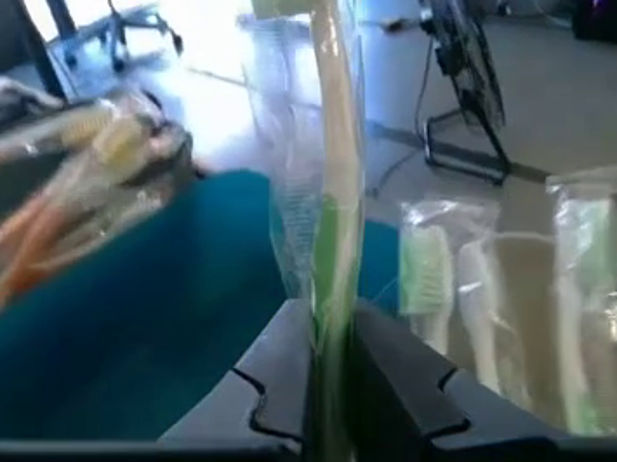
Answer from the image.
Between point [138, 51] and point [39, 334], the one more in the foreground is point [39, 334].
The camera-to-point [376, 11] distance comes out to 3.034 m.
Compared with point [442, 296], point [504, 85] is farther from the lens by 2.066 m.
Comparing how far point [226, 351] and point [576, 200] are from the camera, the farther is point [226, 351].
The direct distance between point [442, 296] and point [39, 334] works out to 0.177 m.
